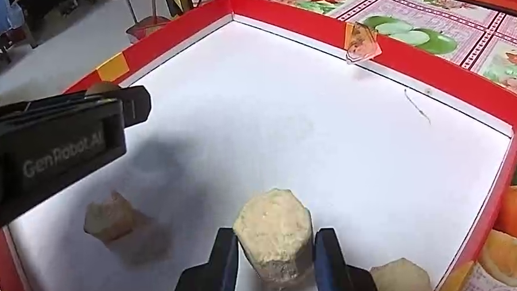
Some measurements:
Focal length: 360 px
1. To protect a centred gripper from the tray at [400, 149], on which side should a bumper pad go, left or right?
right
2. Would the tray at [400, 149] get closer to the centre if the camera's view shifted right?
yes
